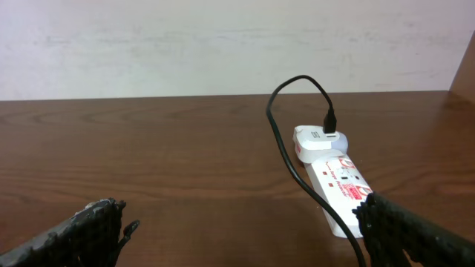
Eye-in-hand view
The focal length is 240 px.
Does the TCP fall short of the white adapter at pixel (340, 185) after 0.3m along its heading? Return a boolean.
False
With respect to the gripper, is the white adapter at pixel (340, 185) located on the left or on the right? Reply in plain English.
Should be right.
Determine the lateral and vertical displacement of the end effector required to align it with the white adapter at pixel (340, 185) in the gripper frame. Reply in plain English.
Move the gripper 0.129m right and 0.112m down.
